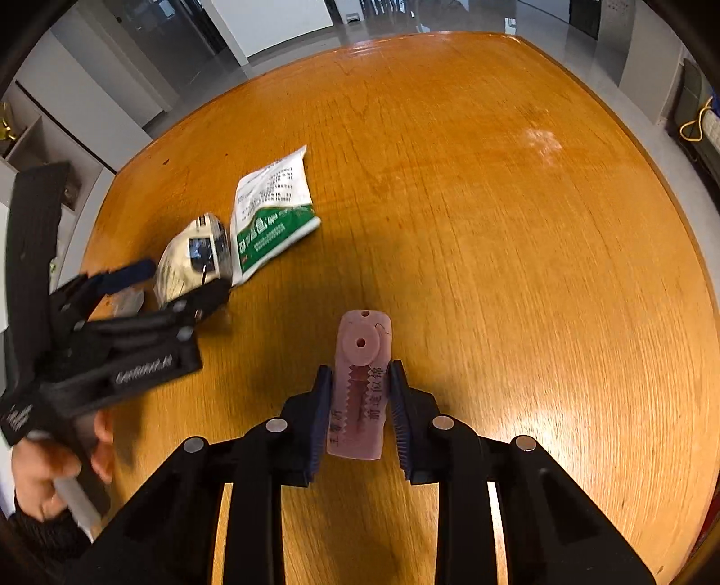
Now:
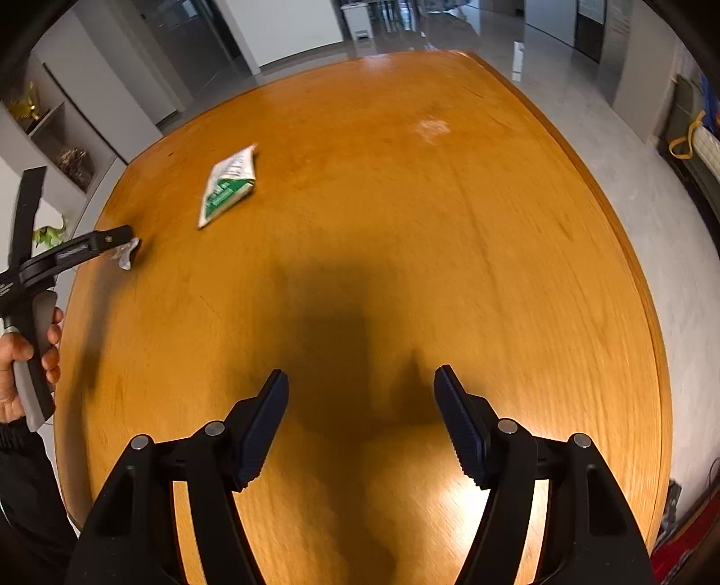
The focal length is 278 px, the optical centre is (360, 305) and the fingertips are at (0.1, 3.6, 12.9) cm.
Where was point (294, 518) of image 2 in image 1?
out of view
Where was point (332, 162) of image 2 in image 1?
[438, 184]
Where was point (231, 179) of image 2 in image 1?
[278, 208]
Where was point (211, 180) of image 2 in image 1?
[240, 204]
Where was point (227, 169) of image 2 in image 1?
[269, 190]
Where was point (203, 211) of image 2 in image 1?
[237, 257]
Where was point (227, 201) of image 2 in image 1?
[278, 244]
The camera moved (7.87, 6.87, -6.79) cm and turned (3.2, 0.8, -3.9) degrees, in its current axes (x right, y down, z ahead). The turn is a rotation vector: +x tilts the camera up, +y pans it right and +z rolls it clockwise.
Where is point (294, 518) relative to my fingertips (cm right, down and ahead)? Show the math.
In image 1: out of view, so can't triangulate
Estimated depth ≈ 13.2 cm
Right of the camera ≈ -4.2 cm
Down from the camera ≈ 13.4 cm
Offset = (right, down, depth) − fingertips = (-4.2, 13.4, 13.2) − (0.1, 3.6, 12.9) = (-4.3, 9.8, 0.3) cm
If I closed now, would that point be between the fingertips? no
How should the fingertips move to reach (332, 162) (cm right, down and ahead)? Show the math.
In image 1: (438, 184)
Lens distortion: too large to triangulate
Estimated depth ≈ 23.3 cm
Right of the camera ≈ -2.6 cm
Down from the camera ≈ -13.3 cm
Offset = (right, down, depth) − fingertips = (-2.6, -13.3, 23.3) − (0.1, 3.6, 12.9) = (-2.7, -16.9, 10.4) cm
If I closed now, would that point be between the fingertips? no
